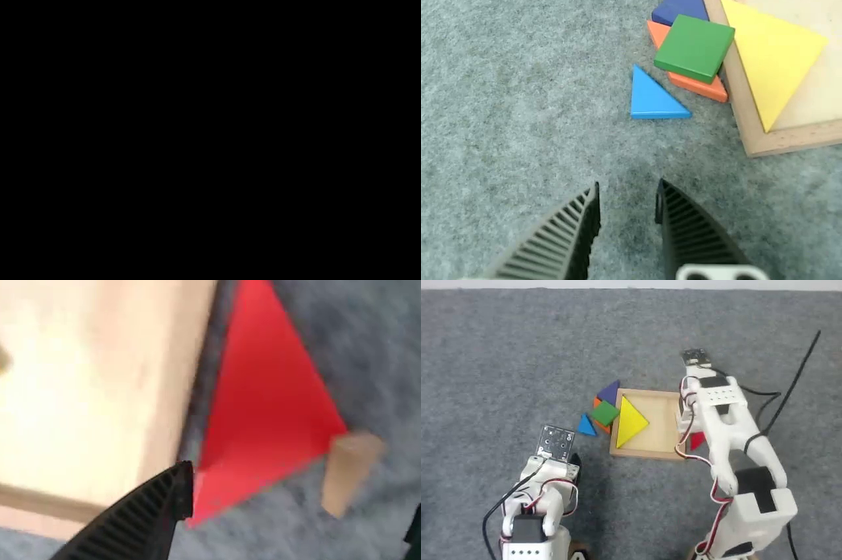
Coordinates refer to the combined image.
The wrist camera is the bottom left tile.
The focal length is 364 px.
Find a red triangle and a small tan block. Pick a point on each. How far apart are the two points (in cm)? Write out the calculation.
Red triangle: pixel (264, 416), depth ≈ 12.8 cm
Small tan block: pixel (349, 464), depth ≈ 13.2 cm
Gap in the image plane ≈ 3.5 cm
Depth gap = 13.2 - 12.8 = 0.4 cm
Total distance = √(gap in the image plane² + depth gap²) = √(3.5² + 0.4²) = 3.5 cm
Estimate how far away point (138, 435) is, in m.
0.13
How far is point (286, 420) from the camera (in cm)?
12.8
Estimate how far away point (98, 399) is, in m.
0.13
